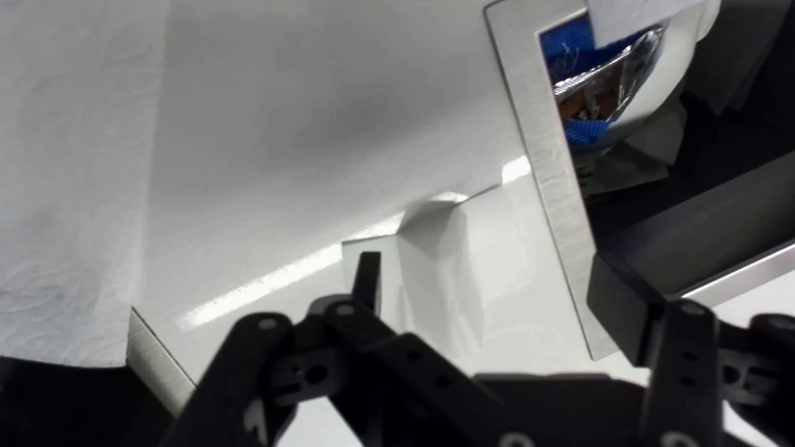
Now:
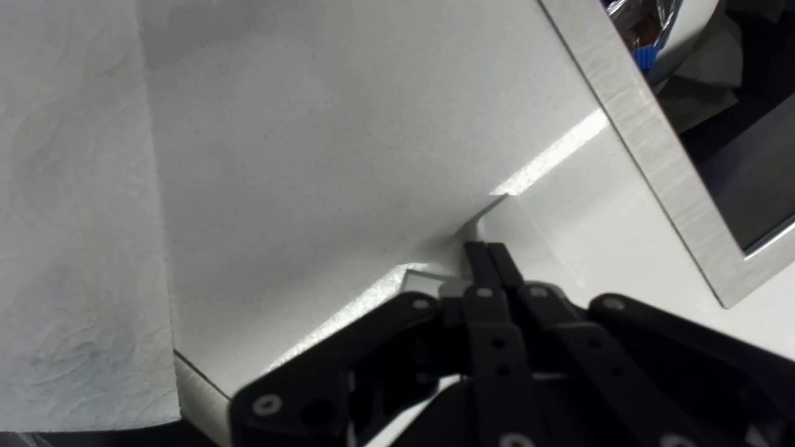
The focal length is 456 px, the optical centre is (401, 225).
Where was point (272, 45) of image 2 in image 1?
[280, 73]
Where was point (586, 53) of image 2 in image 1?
[536, 143]
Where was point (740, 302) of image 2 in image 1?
[605, 358]
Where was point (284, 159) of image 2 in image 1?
[268, 169]
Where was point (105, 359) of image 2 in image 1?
[68, 302]
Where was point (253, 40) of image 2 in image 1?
[264, 64]
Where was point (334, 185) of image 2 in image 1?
[306, 200]
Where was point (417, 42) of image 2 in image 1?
[404, 101]
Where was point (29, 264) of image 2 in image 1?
[15, 208]
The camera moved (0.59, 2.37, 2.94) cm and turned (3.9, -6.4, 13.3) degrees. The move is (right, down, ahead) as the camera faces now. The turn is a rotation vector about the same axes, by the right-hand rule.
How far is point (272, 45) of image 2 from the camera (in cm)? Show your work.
Match in image 1: (280, 73)
Lens distortion: small
Without the rotation = (280, 73) rotated by (-3.9, 6.4, -13.3) degrees = (308, 135)
Disparity in y = 135 - 45 = 90 px
Pixels from centre = 135 - 225 = -90 px
Depth = (focal length × move down - pixels from centre × move ahead) / disparity = (456 × 2.37 - (-90) × 2.94) / 90 = (1080.72 - (-264.6)) / 90 = 1345.32 / 90 = 14.9 cm
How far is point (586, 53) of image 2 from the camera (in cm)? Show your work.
Match in image 1: (536, 143)
Lens distortion: small
Without the rotation = (536, 143) rotated by (-3.9, 6.4, -13.3) degrees = (571, 137)
Disparity in y = 137 - 53 = 84 px
Pixels from centre = 137 - 225 = -88 px
Depth = (focal length × move down - pixels from centre × move ahead) / disparity = (456 × 2.37 - (-88) × 2.94) / 84 = (1080.72 - (-258.72)) / 84 = 1339.44 / 84 = 15.9 cm
